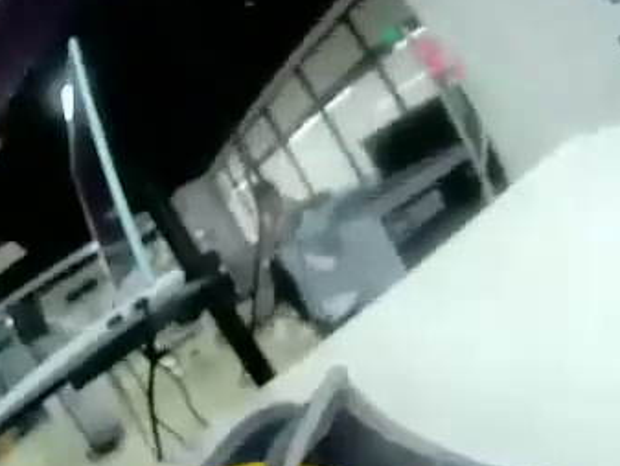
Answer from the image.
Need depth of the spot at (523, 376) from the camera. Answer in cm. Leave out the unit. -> 17.0
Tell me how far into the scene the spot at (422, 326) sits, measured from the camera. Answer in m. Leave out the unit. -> 0.298
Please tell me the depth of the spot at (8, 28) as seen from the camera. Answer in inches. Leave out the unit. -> 12.6
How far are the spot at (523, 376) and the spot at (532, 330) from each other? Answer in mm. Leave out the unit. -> 44
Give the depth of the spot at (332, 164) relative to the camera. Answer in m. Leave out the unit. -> 4.579
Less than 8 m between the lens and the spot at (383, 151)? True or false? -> true
